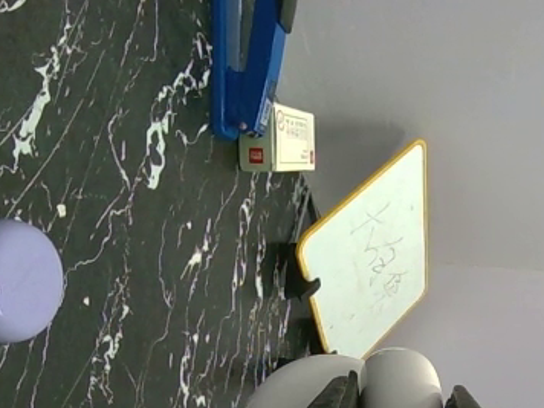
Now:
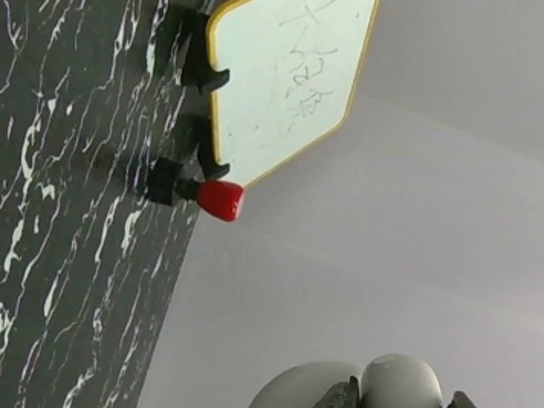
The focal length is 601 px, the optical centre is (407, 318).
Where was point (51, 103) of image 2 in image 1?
[195, 336]
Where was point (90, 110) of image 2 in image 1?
[222, 335]
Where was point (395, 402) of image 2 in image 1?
moved
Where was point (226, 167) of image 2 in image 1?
[335, 353]
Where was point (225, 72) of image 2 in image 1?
[316, 280]
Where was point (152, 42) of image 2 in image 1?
[258, 274]
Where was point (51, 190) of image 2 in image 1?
[202, 399]
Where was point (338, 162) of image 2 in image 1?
[430, 326]
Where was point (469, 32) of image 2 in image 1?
[508, 192]
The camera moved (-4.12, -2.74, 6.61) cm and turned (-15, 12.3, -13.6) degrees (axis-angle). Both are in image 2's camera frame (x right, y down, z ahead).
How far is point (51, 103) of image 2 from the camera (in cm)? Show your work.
In image 1: (195, 336)
Lens distortion: too large to triangulate
Depth ≈ 31.4 cm
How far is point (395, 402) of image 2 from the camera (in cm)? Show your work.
In image 1: it moved, so can't triangulate
Depth ≈ 13.7 cm
